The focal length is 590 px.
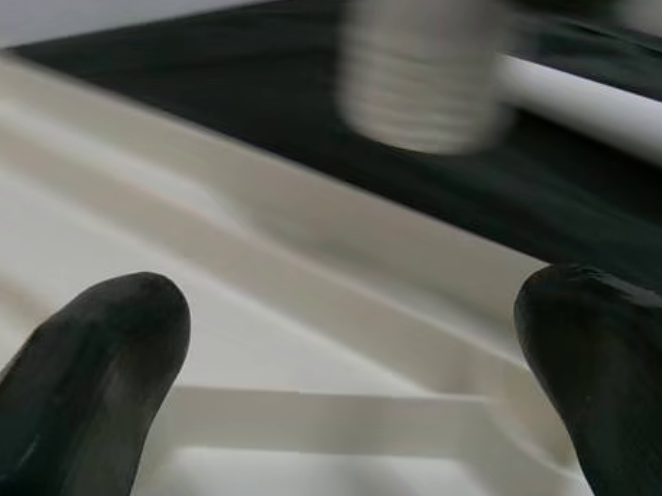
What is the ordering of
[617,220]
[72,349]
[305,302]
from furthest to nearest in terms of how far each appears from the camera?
[617,220] > [305,302] > [72,349]

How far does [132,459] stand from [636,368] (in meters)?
0.065

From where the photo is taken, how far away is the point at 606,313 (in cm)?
7.9

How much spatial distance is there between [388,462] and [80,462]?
0.126 metres

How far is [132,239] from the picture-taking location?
9.86 inches

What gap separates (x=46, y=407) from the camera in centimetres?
6.0

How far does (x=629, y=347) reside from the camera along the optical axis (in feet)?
0.240

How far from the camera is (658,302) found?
7.6cm

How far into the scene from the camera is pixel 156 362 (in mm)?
83

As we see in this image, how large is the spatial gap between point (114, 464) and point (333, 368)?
0.421 ft

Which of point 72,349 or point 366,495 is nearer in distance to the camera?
point 72,349

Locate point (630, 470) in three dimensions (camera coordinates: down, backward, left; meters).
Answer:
(0.028, -0.074, -0.037)

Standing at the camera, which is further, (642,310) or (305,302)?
(305,302)

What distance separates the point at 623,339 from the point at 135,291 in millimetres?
65

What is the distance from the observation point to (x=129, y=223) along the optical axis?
26.0cm

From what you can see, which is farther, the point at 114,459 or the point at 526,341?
the point at 526,341

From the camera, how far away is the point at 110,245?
24.7cm

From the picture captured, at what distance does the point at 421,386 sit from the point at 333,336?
35 mm

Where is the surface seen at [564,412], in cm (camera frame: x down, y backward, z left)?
(2.4, -8.8, -3.4)

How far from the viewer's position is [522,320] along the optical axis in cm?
9.8

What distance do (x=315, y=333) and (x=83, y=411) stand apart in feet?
0.482

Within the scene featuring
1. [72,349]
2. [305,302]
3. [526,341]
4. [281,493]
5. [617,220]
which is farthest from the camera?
[617,220]

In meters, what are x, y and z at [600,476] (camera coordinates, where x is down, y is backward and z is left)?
(0.030, -0.079, -0.036)
